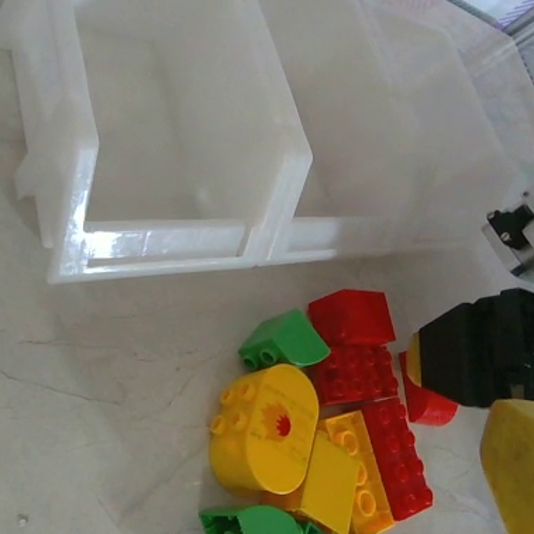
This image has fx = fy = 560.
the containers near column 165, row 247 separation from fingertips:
17.4 cm
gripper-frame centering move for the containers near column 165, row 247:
left 1.6 cm and down 5.4 cm
